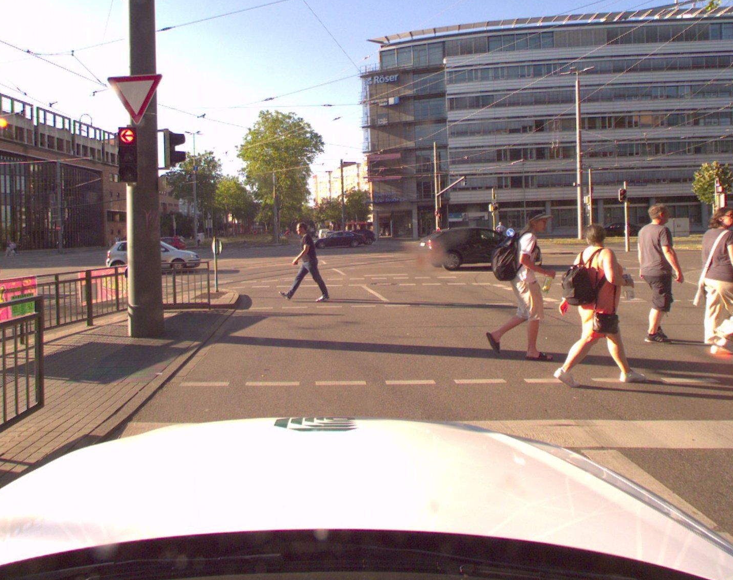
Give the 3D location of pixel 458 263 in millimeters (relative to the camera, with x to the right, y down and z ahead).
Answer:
(3235, -990, 18511)

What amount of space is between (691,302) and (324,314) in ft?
17.9

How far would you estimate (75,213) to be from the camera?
66665 millimetres

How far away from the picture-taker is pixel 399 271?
18.2m

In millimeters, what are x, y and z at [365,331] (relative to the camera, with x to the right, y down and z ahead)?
(-52, 611, 7768)

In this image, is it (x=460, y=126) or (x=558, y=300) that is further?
(x=460, y=126)

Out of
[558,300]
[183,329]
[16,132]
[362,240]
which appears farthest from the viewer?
[16,132]

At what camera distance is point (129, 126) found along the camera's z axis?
6.80 m

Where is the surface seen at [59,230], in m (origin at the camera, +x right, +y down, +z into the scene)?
(-37.78, -7.03, 56.24)

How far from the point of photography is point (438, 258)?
1847 centimetres

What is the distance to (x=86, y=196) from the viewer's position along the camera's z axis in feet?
228

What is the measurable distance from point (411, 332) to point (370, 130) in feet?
192

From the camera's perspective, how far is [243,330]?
7791mm

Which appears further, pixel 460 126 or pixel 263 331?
pixel 460 126

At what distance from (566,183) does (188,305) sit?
58368 mm

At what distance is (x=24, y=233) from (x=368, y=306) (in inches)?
2600

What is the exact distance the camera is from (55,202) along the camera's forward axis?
2225 inches

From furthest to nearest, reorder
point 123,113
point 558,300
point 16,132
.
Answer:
1. point 16,132
2. point 123,113
3. point 558,300

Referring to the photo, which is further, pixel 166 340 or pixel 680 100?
pixel 680 100

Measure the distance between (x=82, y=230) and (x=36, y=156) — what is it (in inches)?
471

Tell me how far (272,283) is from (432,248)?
631 centimetres

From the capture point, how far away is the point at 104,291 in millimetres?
8594

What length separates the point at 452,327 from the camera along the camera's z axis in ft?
26.8
